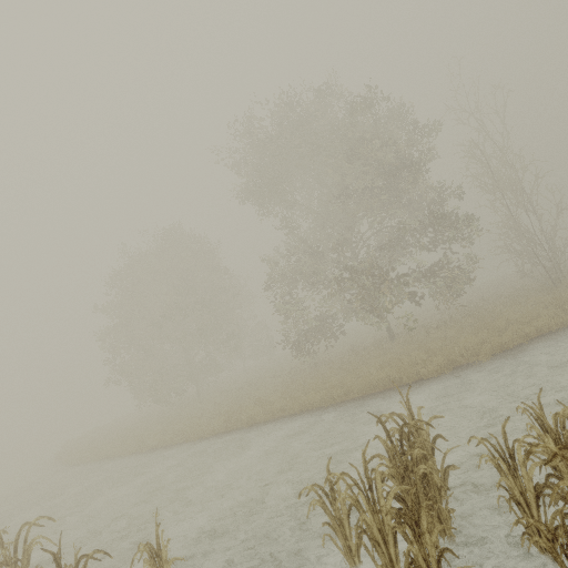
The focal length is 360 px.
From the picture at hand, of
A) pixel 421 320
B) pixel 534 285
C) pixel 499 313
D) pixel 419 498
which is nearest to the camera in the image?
pixel 419 498

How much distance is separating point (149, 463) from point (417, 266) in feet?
55.7

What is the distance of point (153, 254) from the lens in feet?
93.0

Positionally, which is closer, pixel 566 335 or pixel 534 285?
pixel 566 335

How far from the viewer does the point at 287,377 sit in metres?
22.7

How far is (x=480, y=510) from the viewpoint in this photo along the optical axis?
5435 millimetres

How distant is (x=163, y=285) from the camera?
31215 millimetres

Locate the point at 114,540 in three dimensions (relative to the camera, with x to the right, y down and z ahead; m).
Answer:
(-4.25, 6.43, 9.09)

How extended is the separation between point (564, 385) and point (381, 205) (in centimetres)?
1326

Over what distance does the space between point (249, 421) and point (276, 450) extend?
15.8 feet

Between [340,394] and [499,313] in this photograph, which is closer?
[340,394]

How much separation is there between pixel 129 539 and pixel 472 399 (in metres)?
9.40

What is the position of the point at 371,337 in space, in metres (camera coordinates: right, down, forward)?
(6.72, 4.14, 27.79)

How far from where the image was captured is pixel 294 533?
6587mm

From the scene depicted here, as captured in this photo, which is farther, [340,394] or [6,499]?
[6,499]

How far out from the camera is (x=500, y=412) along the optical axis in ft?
27.7

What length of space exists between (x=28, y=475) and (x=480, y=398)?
32.1 meters

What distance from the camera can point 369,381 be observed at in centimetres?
1461

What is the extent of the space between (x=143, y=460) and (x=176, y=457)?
2.82 meters

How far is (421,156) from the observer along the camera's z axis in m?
17.7

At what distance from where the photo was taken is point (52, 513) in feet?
45.3

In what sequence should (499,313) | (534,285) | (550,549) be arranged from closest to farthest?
(550,549), (499,313), (534,285)
